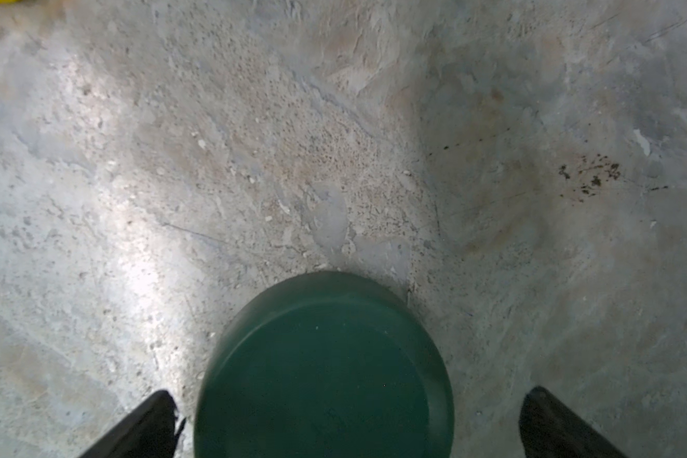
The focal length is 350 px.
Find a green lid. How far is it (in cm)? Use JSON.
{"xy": [323, 427], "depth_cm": 10.4}
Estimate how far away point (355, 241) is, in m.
0.128
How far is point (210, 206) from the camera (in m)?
0.120
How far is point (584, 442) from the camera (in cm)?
7.3
